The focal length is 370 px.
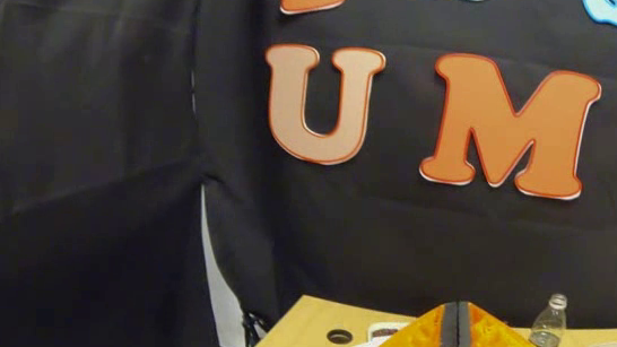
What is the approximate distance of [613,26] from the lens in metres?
0.51

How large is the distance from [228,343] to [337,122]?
1043mm

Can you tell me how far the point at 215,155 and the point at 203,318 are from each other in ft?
2.00

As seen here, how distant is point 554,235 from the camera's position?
0.66 m

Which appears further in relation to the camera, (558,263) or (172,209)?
(172,209)

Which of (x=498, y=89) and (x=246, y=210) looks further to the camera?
(x=246, y=210)

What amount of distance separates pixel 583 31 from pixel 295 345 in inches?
39.25

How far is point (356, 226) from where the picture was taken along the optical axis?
0.89m

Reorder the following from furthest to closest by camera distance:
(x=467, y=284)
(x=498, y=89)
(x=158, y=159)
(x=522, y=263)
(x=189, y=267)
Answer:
(x=189, y=267), (x=158, y=159), (x=467, y=284), (x=522, y=263), (x=498, y=89)

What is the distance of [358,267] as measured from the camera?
2.998ft

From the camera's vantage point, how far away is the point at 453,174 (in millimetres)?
733

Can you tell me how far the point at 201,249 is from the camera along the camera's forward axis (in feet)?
3.61

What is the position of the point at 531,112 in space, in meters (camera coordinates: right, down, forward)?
(0.449, -0.145, 0.626)

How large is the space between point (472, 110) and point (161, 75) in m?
0.78

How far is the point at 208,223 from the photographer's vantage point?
43.25 inches

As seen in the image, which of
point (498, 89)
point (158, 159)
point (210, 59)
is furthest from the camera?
point (210, 59)

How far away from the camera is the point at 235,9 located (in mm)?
934

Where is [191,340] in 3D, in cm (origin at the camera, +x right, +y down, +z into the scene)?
(-44.7, 60.4, 105.4)

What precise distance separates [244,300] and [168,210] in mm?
452

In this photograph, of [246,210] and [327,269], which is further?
[246,210]

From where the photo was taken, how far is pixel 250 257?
113.2cm

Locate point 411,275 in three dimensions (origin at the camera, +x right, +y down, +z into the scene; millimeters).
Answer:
(241, 289, 840)

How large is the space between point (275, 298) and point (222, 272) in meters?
0.20
